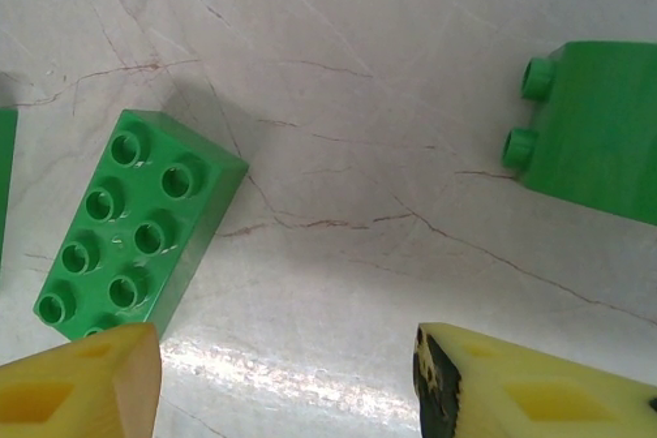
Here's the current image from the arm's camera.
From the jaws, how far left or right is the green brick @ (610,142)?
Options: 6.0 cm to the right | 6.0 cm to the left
6.0 cm to the right
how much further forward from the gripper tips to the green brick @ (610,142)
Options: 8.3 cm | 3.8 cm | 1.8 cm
1.8 cm
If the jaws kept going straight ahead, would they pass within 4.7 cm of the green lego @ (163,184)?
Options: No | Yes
Yes
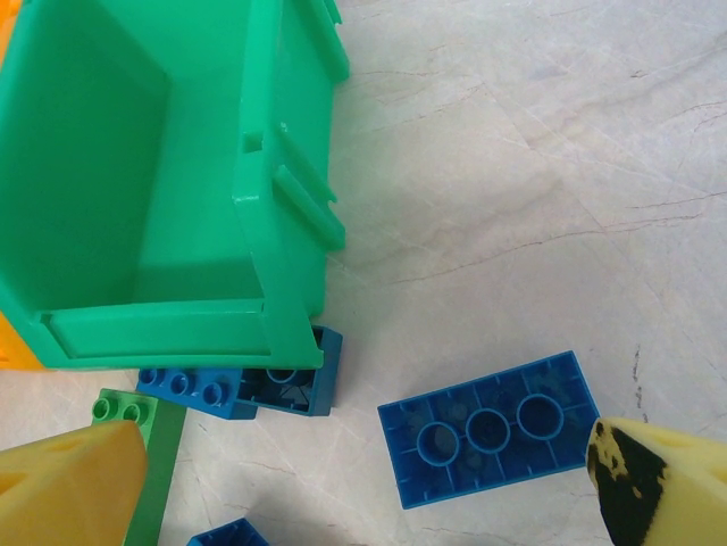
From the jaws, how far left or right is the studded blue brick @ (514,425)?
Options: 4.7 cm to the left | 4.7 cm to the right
4.7 cm to the right
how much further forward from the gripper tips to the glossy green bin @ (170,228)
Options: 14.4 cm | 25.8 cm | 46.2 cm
14.4 cm
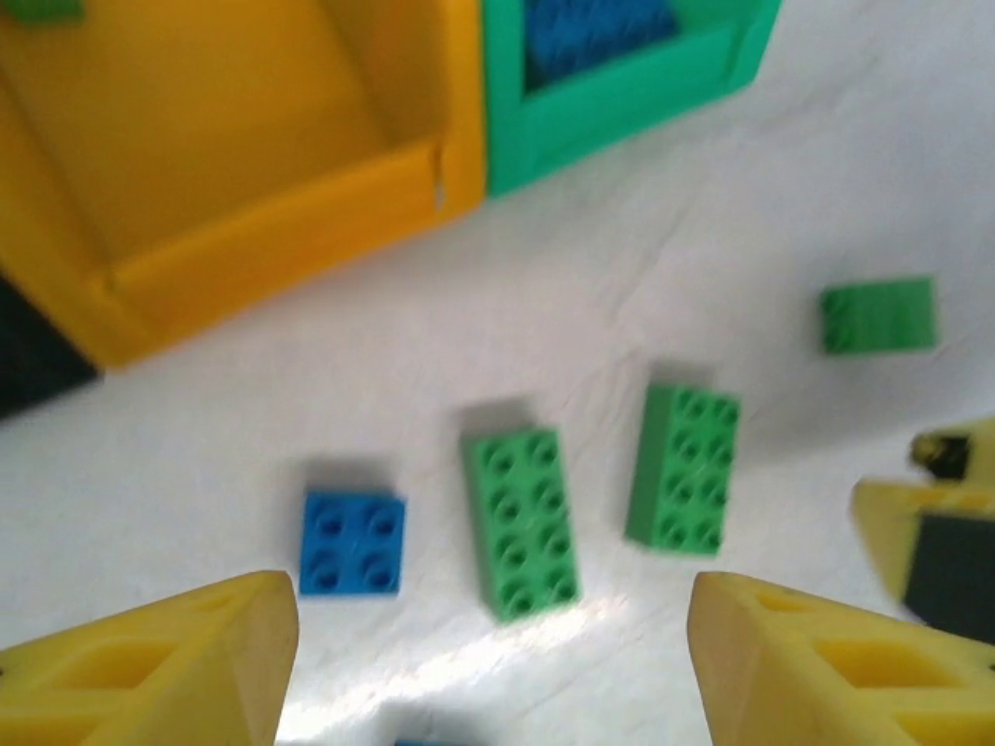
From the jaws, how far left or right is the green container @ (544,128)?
1.7 cm to the right
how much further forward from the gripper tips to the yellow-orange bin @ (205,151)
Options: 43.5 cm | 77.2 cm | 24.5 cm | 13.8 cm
13.8 cm
